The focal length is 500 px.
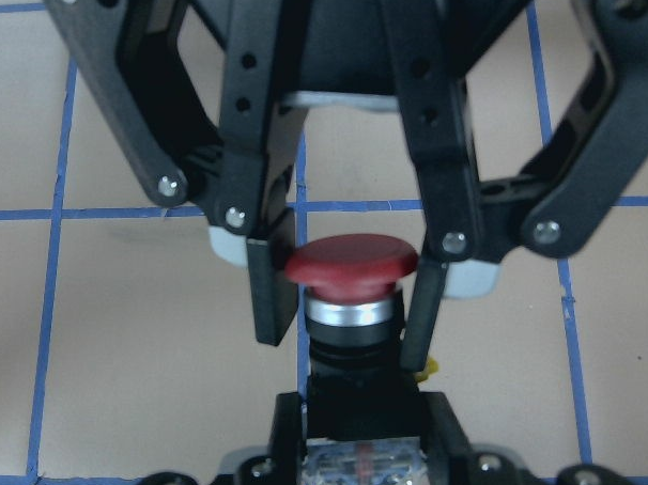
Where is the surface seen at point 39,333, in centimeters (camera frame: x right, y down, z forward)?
(-26.3, 8.4, 45.5)

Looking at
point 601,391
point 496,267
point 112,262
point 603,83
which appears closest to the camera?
point 603,83

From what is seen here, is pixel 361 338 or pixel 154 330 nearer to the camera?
pixel 361 338

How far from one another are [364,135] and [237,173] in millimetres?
381

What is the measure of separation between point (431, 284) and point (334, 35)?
0.064m

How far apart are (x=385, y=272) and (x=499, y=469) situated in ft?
0.174

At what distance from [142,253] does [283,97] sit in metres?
0.394

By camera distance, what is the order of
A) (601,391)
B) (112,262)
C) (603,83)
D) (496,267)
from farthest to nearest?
(112,262)
(601,391)
(496,267)
(603,83)

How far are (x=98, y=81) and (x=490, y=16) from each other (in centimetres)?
8.8

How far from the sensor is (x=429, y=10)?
0.091 m

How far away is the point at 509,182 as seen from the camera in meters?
0.117

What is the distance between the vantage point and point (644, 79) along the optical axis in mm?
90

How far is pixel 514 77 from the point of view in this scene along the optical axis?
1.631 feet

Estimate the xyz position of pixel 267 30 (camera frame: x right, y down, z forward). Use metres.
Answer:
(-0.011, -0.043, 0.101)

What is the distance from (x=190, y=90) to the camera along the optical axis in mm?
134

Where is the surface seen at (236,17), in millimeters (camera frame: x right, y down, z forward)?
(-18, -46, 101)

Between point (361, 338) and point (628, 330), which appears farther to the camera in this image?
point (628, 330)

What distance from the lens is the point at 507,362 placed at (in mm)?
436

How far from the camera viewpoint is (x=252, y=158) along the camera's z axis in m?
0.119

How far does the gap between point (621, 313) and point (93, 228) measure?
494 millimetres

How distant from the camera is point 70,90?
510mm

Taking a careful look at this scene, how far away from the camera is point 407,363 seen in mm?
143

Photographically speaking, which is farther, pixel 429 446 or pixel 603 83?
pixel 429 446
